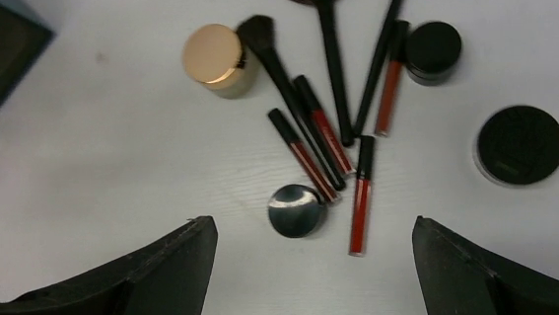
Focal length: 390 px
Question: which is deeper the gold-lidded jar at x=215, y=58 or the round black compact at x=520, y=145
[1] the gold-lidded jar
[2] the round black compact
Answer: [1] the gold-lidded jar

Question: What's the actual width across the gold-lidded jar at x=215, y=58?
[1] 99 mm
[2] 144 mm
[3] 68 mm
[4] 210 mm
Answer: [3] 68 mm

